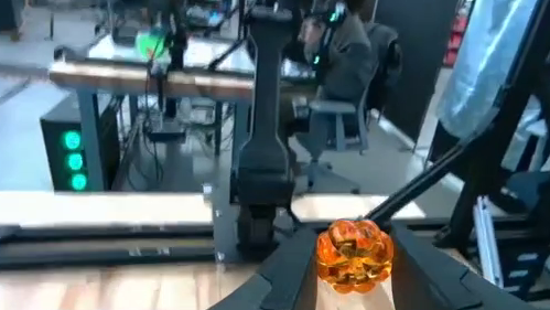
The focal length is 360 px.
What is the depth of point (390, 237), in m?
0.10
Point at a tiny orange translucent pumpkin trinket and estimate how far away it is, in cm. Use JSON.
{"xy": [354, 246], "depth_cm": 10.6}
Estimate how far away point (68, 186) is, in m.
1.86
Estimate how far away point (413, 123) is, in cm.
348.5
